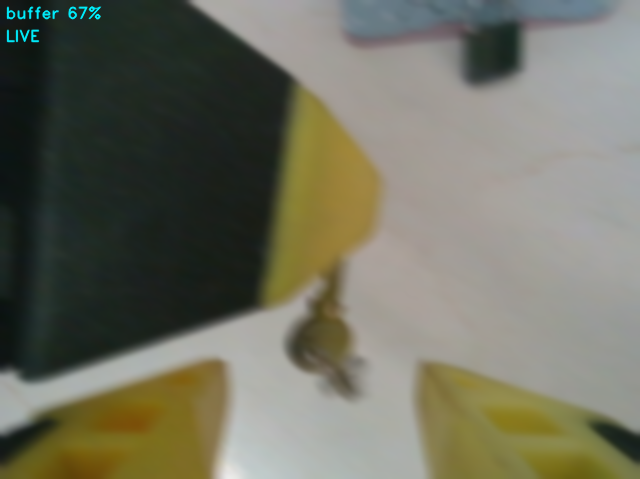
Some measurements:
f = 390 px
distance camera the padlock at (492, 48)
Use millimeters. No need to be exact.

Approximately 229 mm

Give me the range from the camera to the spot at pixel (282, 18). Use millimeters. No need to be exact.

Approximately 287 mm

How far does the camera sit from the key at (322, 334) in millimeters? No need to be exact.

Approximately 95 mm

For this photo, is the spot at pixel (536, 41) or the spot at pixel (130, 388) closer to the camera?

The spot at pixel (130, 388)

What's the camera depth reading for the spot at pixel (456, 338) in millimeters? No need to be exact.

Approximately 207 mm

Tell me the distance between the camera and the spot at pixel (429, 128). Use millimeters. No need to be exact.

Approximately 244 mm

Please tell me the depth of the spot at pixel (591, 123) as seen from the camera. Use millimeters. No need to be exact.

Approximately 229 mm

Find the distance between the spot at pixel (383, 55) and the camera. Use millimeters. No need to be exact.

Approximately 264 mm

